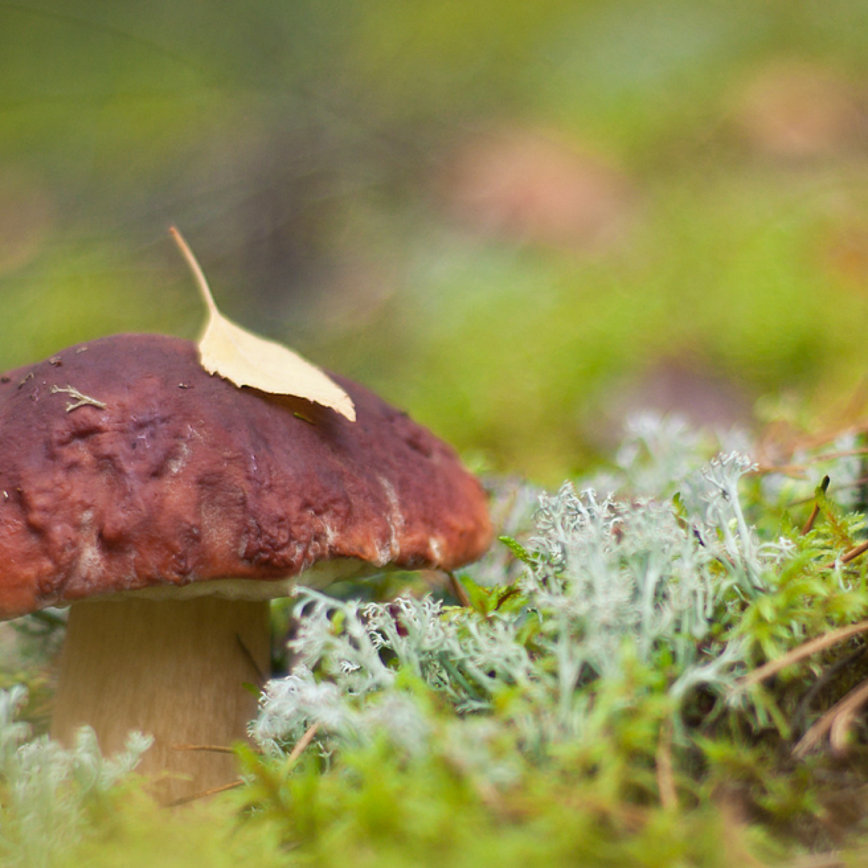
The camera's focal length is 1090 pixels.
I need to know if the yellow leaf near (258,356) is closer than 30 centimetres to the camera.
Options: Yes | No
-> Yes
Is the white mushroom stem near (166,682) in front of the mushroom near (162,532), as seen from the camera?
Options: No | Yes
-> No
How far back from the lens is point (54,840)?
Options: 29 centimetres | 15 centimetres
-> 15 centimetres
